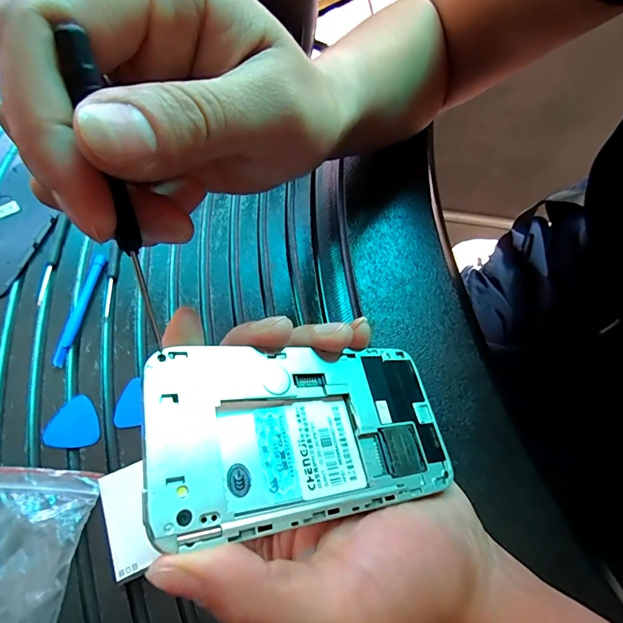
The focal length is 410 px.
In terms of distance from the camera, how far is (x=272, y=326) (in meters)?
0.148

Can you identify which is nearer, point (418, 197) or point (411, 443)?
point (411, 443)

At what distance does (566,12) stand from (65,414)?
38.8 centimetres

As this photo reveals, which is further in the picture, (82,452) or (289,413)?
(82,452)

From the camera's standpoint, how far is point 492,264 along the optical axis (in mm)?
432

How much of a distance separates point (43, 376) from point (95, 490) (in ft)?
0.264

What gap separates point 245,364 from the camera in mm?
146

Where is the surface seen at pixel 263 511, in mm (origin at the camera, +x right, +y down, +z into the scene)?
(-15, 62, 126)

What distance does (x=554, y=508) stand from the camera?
22.0 centimetres

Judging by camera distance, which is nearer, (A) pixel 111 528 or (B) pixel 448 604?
(B) pixel 448 604

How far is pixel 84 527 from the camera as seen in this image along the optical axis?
0.215 metres

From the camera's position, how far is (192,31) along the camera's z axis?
0.108 meters

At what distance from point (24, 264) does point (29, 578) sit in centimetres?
19.9

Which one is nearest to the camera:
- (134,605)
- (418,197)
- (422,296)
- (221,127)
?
(221,127)

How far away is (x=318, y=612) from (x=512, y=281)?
370 millimetres

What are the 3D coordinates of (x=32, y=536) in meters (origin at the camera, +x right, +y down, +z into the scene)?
(-0.144, 0.117, 0.209)

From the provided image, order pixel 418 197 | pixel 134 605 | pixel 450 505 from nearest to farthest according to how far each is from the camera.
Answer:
pixel 450 505 < pixel 134 605 < pixel 418 197

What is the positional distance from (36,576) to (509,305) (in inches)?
16.01

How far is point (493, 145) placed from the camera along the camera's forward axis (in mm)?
1049

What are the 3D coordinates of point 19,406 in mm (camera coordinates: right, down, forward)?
(-176, 57, 244)

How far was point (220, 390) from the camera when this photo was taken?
0.137 meters

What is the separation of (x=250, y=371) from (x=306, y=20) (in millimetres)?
302

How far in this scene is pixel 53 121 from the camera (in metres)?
0.088
